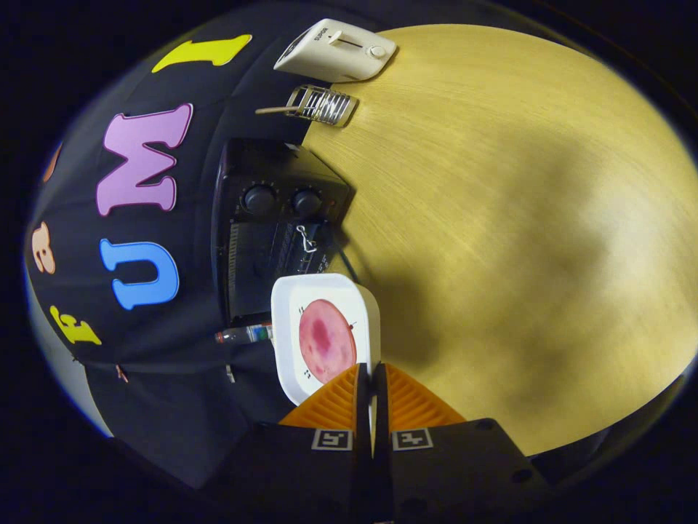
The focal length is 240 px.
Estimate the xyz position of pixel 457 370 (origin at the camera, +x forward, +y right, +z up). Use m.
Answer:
(0.228, 0.123, -0.145)

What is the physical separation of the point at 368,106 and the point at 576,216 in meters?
0.359

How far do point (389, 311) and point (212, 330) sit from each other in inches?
37.77

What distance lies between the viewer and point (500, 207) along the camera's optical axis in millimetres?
189

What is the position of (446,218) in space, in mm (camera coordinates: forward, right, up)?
(238, 103, 55)

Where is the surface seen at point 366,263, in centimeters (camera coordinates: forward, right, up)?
(33.7, 2.5, -0.3)

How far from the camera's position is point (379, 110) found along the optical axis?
0.989ft

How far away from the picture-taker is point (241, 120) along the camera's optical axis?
489 mm

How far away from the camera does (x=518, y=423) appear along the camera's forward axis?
155mm

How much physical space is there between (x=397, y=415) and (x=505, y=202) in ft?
0.712

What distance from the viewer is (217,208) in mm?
257

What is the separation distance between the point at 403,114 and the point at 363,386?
0.359 meters

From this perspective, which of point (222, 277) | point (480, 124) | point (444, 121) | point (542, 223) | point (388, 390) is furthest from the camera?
point (222, 277)

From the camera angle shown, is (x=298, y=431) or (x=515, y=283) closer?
(x=298, y=431)

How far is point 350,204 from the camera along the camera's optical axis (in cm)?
36.1

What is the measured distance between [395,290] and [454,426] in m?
0.241

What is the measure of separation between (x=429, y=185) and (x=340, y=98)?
0.271 m

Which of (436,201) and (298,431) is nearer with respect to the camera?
(298,431)

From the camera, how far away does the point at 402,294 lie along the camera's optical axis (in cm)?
29.0

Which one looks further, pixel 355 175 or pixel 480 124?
pixel 355 175

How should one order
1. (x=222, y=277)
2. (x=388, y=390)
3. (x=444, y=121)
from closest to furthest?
(x=388, y=390) → (x=444, y=121) → (x=222, y=277)

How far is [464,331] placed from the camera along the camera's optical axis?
22.5 cm

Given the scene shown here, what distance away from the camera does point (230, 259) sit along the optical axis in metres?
0.320
